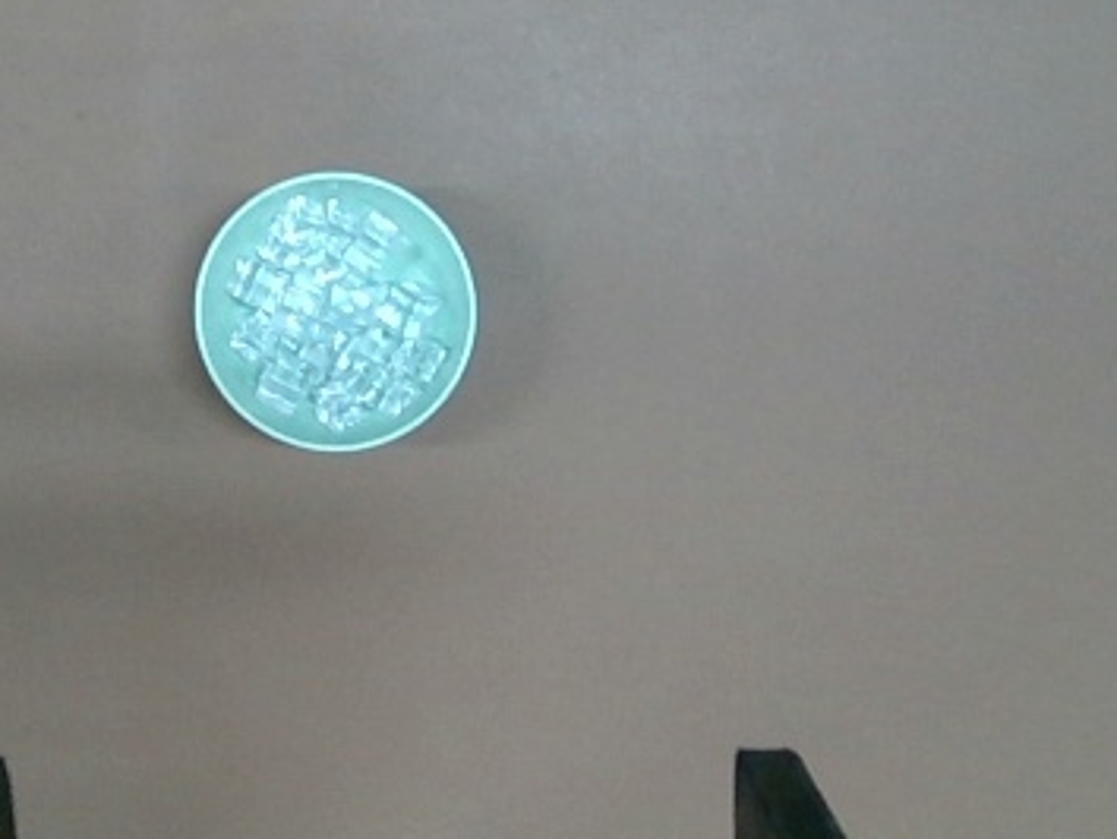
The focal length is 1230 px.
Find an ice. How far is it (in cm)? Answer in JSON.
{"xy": [336, 313], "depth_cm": 61.9}
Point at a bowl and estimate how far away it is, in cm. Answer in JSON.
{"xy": [219, 301], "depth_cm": 60.3}
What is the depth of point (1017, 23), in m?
0.64
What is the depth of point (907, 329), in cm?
65.1
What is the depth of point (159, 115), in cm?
62.4
